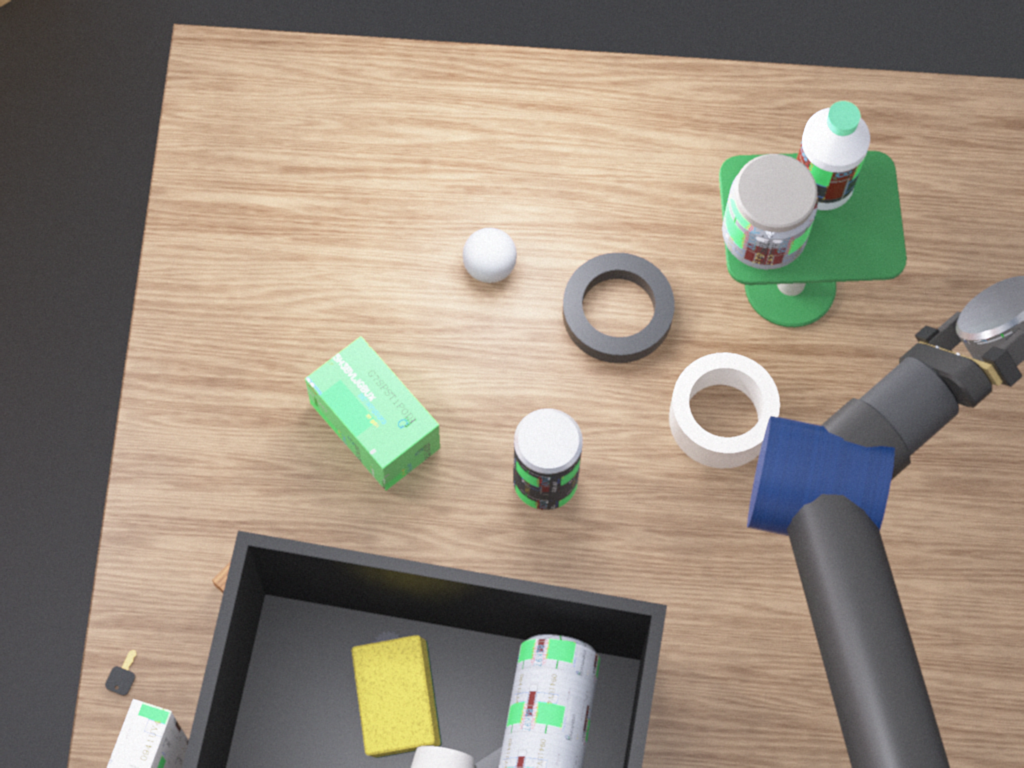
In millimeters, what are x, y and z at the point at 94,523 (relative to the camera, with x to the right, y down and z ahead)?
(-577, 193, 2997)

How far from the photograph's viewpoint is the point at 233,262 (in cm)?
228.0

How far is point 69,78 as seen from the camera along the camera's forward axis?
3250 mm

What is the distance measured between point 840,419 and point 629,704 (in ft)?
1.399

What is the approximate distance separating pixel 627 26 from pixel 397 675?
4.932 ft

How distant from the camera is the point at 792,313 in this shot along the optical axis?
2256mm

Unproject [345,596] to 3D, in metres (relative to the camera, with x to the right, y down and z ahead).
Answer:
(-0.161, 0.206, 2.098)

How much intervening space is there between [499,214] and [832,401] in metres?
0.403

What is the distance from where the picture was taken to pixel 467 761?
2031 millimetres

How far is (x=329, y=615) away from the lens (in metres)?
2.139

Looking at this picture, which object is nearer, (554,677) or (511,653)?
(554,677)

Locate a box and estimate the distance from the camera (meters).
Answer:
[373,413], 2.145 meters

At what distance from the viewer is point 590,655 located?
200.1 cm

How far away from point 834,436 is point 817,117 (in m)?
0.367

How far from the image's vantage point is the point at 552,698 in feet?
6.461

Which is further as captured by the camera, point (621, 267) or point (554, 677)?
point (621, 267)

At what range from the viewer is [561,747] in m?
1.953

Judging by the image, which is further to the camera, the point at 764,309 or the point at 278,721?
the point at 764,309
